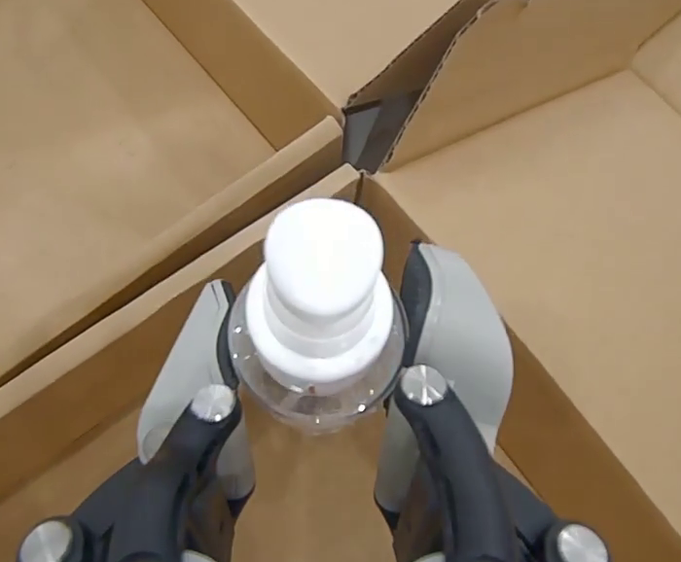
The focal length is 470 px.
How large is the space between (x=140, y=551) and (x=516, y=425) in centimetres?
15.1

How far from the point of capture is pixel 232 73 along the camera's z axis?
222 millimetres

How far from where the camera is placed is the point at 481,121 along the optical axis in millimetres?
182

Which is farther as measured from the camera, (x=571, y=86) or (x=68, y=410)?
(x=571, y=86)

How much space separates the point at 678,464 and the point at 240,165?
0.701 feet

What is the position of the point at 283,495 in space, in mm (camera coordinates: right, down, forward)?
(-25, 89, 190)

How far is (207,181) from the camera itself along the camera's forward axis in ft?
0.75

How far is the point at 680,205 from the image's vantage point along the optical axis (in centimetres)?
21.1

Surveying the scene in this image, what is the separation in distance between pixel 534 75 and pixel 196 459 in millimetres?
190

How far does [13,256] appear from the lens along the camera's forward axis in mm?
217

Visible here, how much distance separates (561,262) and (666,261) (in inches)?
2.29

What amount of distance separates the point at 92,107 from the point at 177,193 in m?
0.07

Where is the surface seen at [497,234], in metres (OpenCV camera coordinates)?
(0.054, -0.016, 0.162)

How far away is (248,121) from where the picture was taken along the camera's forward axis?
239mm

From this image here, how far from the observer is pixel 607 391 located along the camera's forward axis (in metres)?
0.14

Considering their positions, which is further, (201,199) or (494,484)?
(201,199)

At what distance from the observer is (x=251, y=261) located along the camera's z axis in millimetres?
159

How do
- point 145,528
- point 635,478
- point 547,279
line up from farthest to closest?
point 547,279
point 635,478
point 145,528

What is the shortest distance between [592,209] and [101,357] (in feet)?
0.62

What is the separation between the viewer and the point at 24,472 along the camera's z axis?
0.18 m

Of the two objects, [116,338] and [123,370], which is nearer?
[116,338]

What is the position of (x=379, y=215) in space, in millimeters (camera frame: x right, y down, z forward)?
(13, -23, 168)

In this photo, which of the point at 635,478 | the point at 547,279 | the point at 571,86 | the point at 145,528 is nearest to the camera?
the point at 145,528
